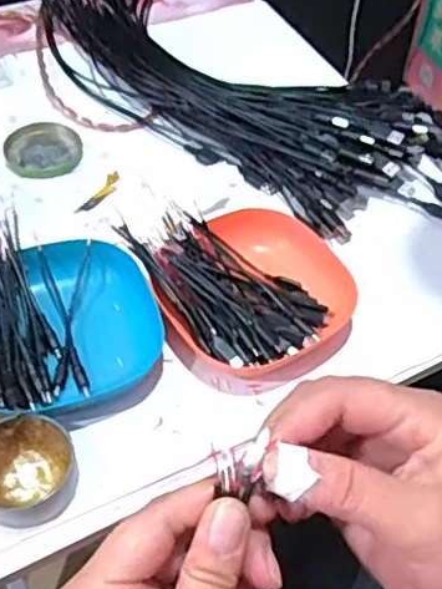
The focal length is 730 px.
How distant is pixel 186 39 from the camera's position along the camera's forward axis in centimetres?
81.6

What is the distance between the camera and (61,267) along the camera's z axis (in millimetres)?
562

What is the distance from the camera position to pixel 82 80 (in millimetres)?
738

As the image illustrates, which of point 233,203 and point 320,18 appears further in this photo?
point 320,18

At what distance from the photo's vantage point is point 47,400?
49.8cm

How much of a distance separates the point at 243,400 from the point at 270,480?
0.25 meters

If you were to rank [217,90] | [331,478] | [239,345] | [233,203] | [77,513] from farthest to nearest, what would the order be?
[217,90] → [233,203] → [239,345] → [77,513] → [331,478]

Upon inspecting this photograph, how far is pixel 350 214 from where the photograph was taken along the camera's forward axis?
63.1 cm

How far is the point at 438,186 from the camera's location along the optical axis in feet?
2.14

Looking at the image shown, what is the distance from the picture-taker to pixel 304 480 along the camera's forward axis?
258 mm

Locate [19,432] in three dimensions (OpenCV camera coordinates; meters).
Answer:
(-0.130, 0.089, 0.479)

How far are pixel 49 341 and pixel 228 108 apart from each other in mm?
292

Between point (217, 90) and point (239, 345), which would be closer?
point (239, 345)

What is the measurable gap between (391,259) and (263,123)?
17.8 centimetres

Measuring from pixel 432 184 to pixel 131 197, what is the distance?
0.878 ft

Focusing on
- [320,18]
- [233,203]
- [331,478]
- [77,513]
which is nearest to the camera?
[331,478]

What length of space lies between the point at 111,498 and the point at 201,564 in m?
0.22

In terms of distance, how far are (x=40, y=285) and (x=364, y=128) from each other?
1.033 ft

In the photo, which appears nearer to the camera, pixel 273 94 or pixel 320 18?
pixel 273 94

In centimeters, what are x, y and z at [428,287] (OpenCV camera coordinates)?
(17.1, -0.6, 59.6)

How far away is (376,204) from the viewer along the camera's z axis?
642 millimetres

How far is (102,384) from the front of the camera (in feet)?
1.69

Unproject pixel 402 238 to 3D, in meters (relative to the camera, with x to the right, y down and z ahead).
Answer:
(0.156, -0.048, 0.622)
